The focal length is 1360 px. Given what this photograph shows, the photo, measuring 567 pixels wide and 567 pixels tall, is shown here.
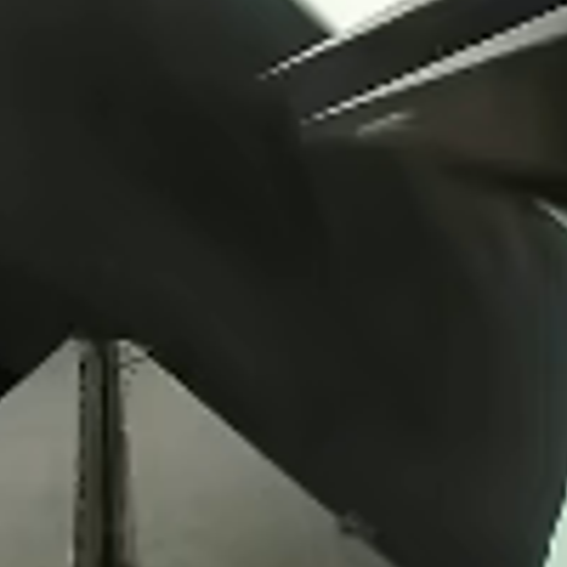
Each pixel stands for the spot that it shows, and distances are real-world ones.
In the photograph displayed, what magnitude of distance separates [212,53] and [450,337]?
147mm

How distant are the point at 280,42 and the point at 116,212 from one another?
0.092 meters

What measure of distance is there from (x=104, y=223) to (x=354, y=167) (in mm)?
109

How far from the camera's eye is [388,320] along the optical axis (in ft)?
1.634

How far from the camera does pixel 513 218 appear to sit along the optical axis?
21.42 inches

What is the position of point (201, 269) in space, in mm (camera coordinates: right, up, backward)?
(-27, 5, -442)

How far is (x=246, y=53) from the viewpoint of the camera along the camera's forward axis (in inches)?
17.89

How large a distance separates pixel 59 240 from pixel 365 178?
13.1 cm

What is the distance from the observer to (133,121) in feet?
1.390

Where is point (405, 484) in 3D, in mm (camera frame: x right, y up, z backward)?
(43, -72, -504)

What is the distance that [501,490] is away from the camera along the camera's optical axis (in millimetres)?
538

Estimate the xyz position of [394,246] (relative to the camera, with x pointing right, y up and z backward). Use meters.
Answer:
(0.040, 0.014, -0.500)

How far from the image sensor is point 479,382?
528mm

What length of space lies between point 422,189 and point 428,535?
4.95 inches

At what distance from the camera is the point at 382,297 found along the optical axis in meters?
0.497

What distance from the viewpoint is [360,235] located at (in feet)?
1.607

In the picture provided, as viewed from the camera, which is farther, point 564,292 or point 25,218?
point 564,292

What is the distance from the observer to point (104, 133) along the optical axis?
1.366 ft

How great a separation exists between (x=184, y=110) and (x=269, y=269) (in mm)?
63

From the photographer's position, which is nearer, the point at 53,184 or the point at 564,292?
the point at 53,184
